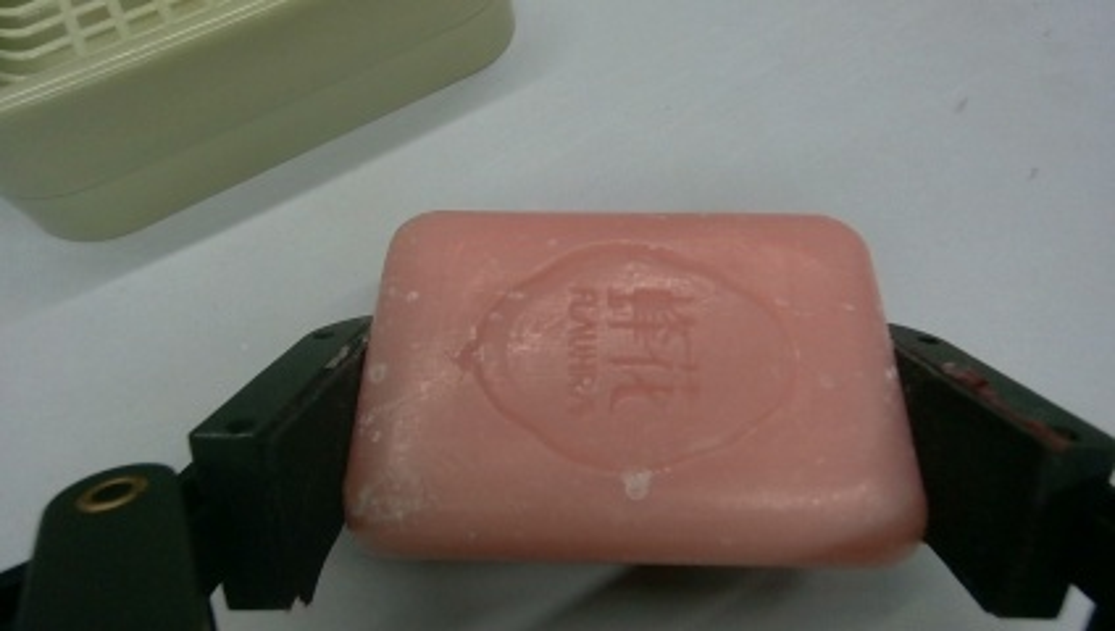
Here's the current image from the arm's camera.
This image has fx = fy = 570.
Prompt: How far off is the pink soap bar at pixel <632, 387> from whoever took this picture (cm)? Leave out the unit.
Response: 7.3

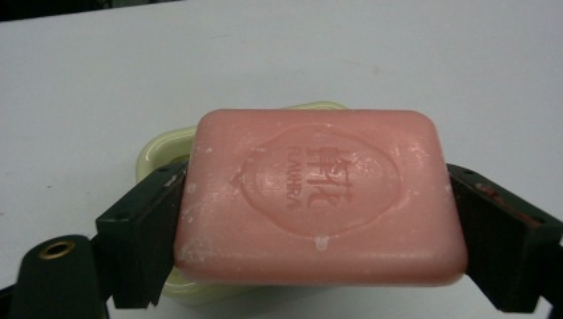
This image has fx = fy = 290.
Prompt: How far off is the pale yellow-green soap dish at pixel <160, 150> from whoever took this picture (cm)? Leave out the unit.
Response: 15.1

